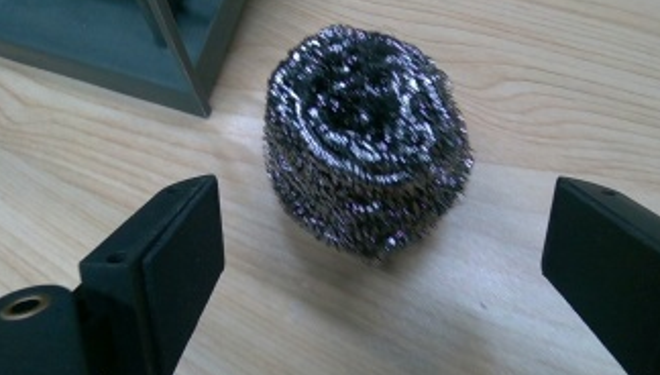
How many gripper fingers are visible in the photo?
Two gripper fingers.
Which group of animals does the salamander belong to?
Amphibians.
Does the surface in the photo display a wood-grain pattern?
Yes, the surface displays a wood-grain pattern.
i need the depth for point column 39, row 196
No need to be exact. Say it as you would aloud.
One hundred fifty-five millimetres
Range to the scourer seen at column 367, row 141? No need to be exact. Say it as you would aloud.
One hundred four millimetres
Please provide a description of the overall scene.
A shiny metallic scourer made of coiled strands rests on a light wooden surface. Two dark gripper fingers enter the view from the left and right sides. Part of a dark-framed object is visible in the upper left corner.
